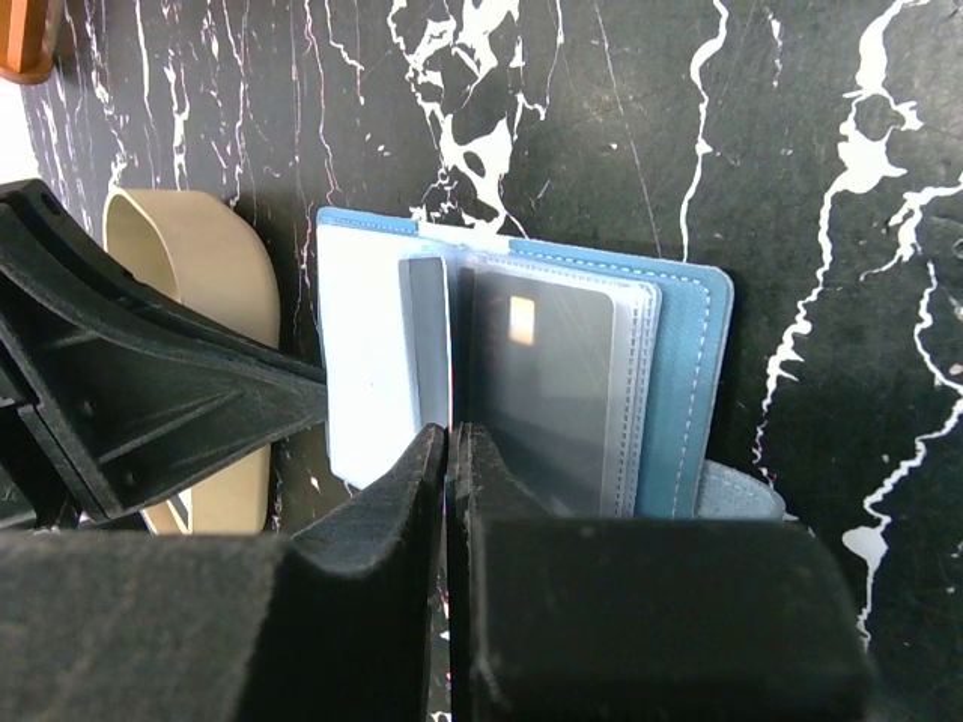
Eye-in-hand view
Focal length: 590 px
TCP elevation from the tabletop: 27 millimetres
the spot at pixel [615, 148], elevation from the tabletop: 0 millimetres
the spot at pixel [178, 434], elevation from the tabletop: 59 millimetres
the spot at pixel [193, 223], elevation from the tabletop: 29 millimetres
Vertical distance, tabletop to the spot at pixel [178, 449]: 60 millimetres
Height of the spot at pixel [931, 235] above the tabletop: 0 millimetres
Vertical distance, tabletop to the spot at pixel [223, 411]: 46 millimetres
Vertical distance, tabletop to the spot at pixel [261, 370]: 34 millimetres
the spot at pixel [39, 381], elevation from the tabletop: 96 millimetres
